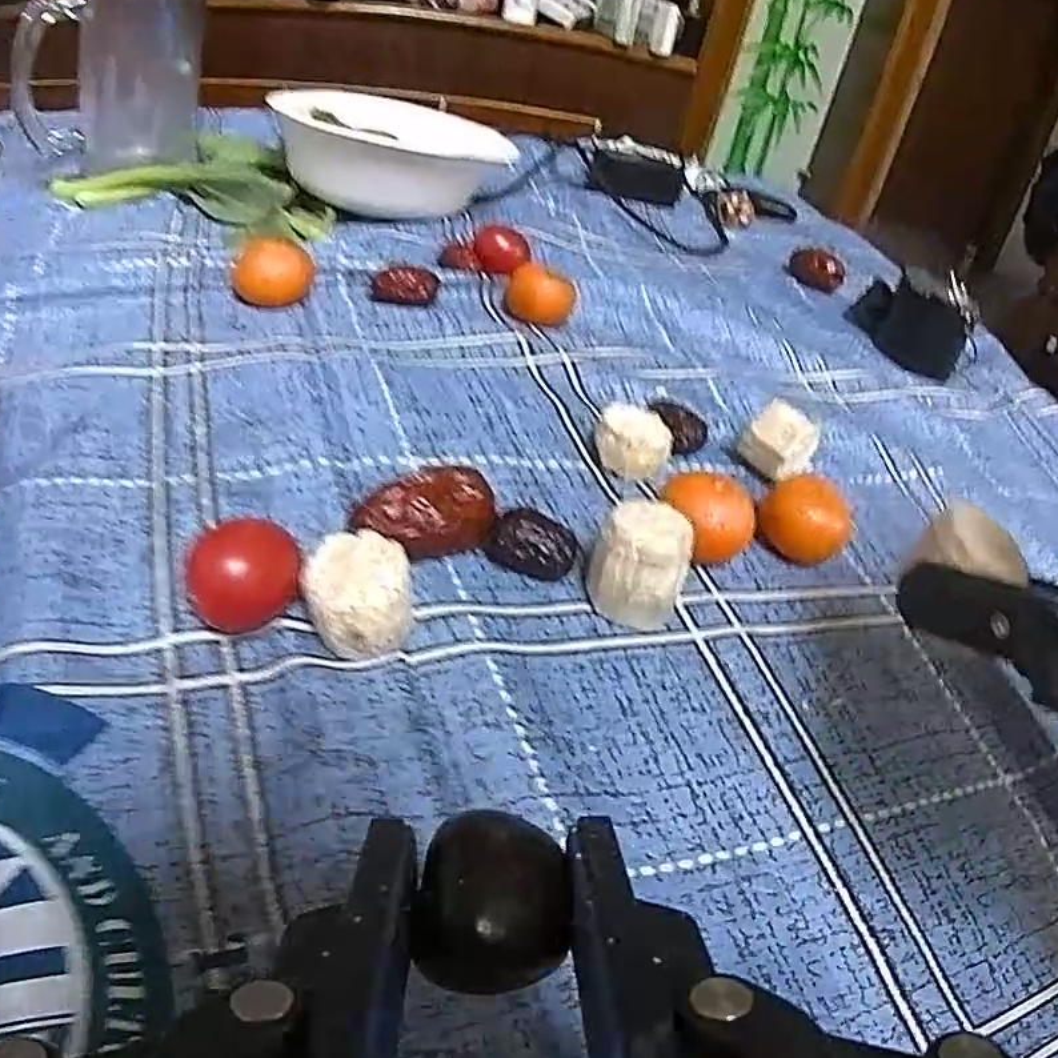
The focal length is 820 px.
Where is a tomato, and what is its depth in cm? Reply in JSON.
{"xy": [240, 569], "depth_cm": 19.6}
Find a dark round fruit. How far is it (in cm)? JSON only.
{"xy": [492, 900], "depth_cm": 11.1}
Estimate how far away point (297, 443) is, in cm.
27.1
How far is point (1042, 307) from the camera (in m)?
2.481
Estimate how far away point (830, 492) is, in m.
0.271
